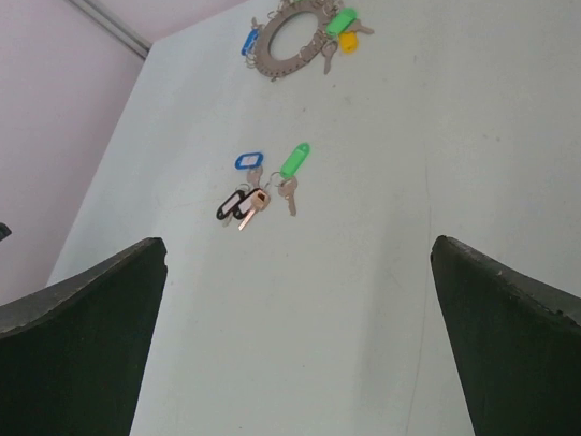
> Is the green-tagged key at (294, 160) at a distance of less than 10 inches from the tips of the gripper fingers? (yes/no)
no
